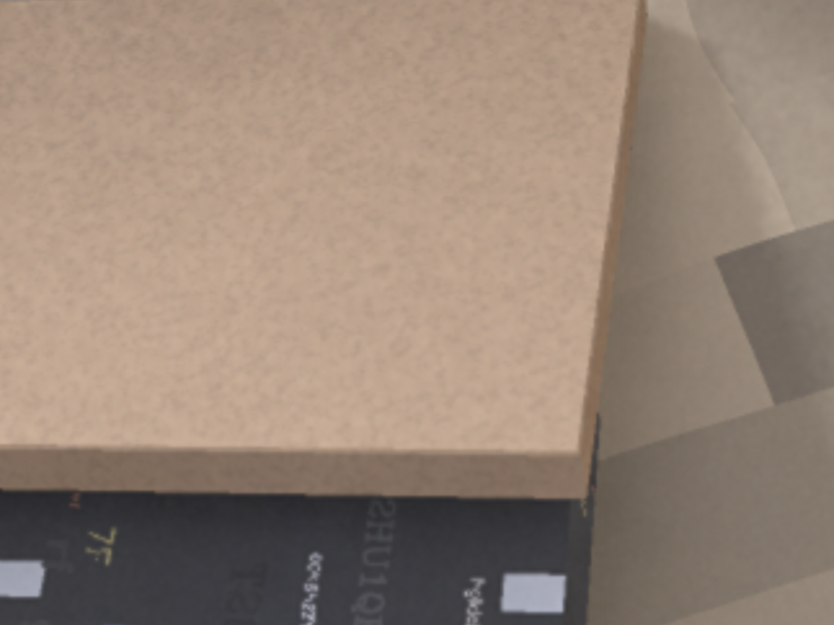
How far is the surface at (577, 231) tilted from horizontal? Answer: 16 deg
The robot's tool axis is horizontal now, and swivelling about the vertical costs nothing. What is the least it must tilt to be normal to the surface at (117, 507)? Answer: 90 deg
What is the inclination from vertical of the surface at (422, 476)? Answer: 16 deg
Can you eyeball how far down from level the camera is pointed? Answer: 57 deg
